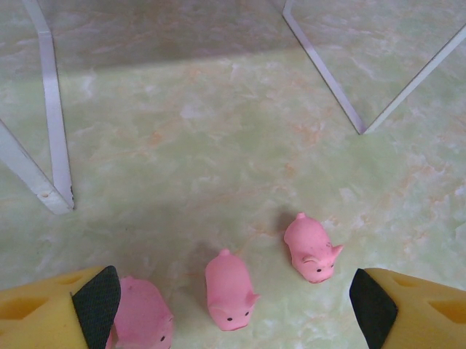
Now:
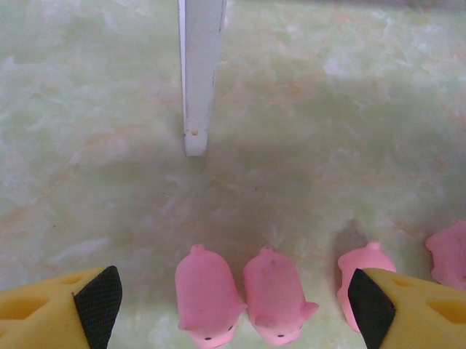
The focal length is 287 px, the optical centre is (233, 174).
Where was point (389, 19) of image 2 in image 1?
[234, 64]
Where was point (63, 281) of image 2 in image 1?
on the gripper
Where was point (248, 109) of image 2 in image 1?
[114, 162]
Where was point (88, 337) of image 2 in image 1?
on the gripper
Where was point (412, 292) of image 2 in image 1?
on the gripper
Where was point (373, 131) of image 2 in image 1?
[229, 156]
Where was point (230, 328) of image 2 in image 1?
out of view
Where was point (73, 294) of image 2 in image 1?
on the gripper
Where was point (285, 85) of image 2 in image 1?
[146, 135]
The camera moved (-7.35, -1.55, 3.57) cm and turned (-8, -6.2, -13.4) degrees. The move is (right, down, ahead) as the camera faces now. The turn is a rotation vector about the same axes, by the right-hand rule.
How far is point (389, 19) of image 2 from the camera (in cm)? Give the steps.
Match in image 1: (234, 64)
Lens distortion: small
Without the rotation = (234, 64) rotated by (8, 6.2, 13.4) degrees = (299, 21)
Disparity in x = 299 - 389 = -90 px
Pixels from centre = 299 - 233 = 66 px
Depth = (focal length * move right - pixels from centre * move ahead) / disparity = (287 * (-7.35) - 66 * 3.57) / (-90) = (-2109.45 - 235.62) / (-90) = -2345.07 / (-90) = 26.1 cm
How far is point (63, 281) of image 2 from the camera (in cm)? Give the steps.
Match in image 1: it moves with the camera, so can't triangulate
Depth by eye ≈ 7.7 cm
